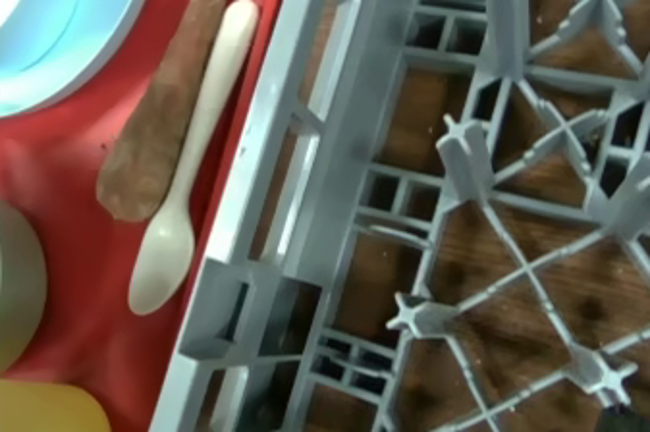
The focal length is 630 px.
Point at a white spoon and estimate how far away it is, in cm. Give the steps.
Location: (168, 247)
Opposite edges: (147, 313), (250, 2)
Apparent size = √((250 − 147)² + (313 − 2)²) = 328 px
True size ≈ 15.5 cm
Depth = focal length × true size ÷ apparent size = 630 × 15.5 ÷ 328 = 29.8 cm
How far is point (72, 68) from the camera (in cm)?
33.5
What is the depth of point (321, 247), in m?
0.24
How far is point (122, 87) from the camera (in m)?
0.33
